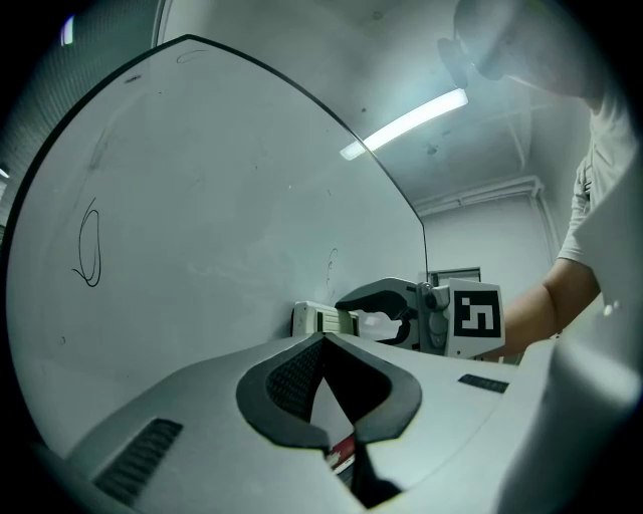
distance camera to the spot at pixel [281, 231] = 18.6cm
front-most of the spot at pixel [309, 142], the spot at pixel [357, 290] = the spot at pixel [357, 290]
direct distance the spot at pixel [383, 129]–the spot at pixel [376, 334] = 181.5cm
